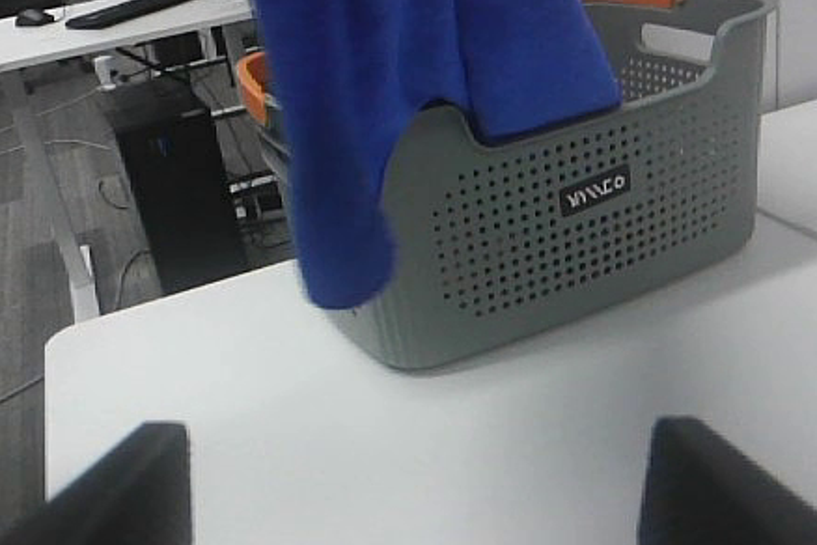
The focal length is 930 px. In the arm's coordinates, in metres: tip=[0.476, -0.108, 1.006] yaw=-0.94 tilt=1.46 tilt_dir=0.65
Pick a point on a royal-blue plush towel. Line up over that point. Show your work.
Royal-blue plush towel: pixel (474, 0)
Going straight down, the gripper lands: below the picture
Offset right in the picture ~ 0.032 m
Offset up in the picture ~ 0.399 m
Picture right, in the arm's axes = (cos(yaw), sin(yaw)) = (cos(-0.94), sin(-0.94)) = (0.590, -0.808)
Picture up, in the arm's axes = (-sin(yaw), cos(yaw)) = (0.808, 0.590)
Move = offset right * picture right + offset up * picture up = 0.032 * (0.590, -0.808) + 0.399 * (0.808, 0.590) = (0.341, 0.210) m
Goal = tip + move = (0.476, -0.108) + (0.341, 0.210) = (0.817, 0.102) m
Distance to move = sqrt(0.341**2 + 0.210**2) = 0.400 m
Already lined up (within 0.02 m)? 0.400 >= 0.02, so no
